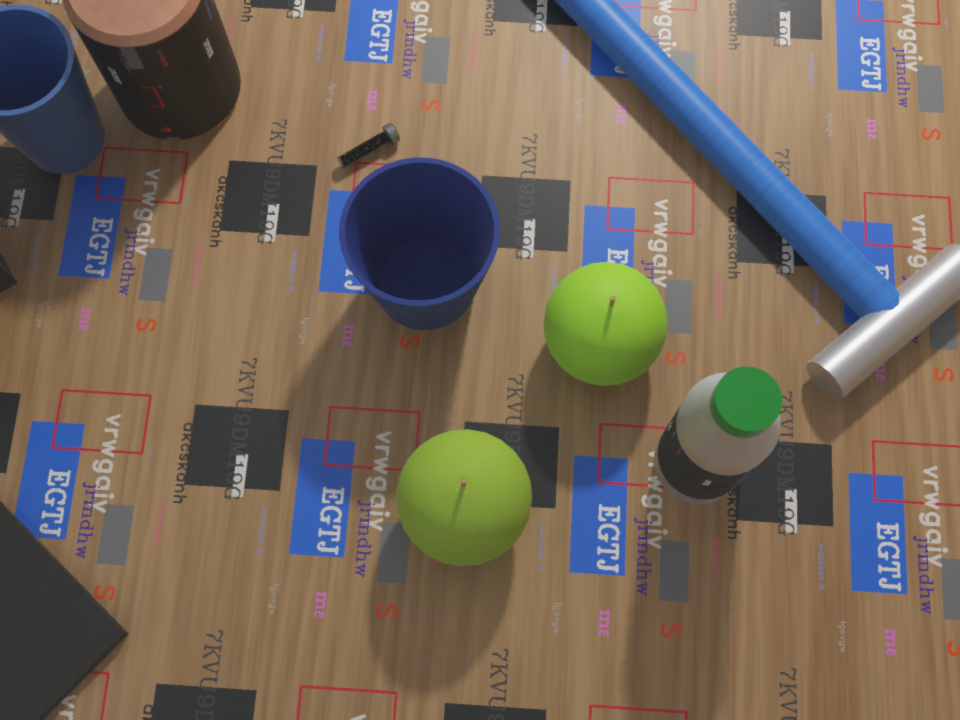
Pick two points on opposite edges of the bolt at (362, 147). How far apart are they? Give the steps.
True size ≈ 3.8 cm
Opposite edges: (338, 160), (396, 131)
Size in pixels = √((396 − 338)² + (160 − 131)²) = 65 px
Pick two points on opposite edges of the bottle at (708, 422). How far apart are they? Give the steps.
True size ≈ 4.6 cm
Opposite edges: (684, 398), (754, 468)
Size in pixels = √((754 − 684)² + (468 − 398)²) = 99 px
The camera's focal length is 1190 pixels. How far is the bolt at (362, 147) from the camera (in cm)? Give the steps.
Depth = focal length × true size ÷ size in pixels = 1190 × 3.8 ÷ 65 = 69.6 cm
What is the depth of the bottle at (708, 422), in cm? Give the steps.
Depth = focal length × true size ÷ size in pixels = 1190 × 4.6 ÷ 99 = 55.3 cm
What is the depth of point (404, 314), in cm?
63.2
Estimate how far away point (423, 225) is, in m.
0.68
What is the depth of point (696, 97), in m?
0.69
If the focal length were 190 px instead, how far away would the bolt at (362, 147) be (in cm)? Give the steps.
Depth = focal length × true size ÷ size in pixels = 190 × 3.8 ÷ 65 = 11.1 cm
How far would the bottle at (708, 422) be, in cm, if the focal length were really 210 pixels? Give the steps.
Depth = focal length × true size ÷ size in pixels = 210 × 4.6 ÷ 99 = 9.8 cm
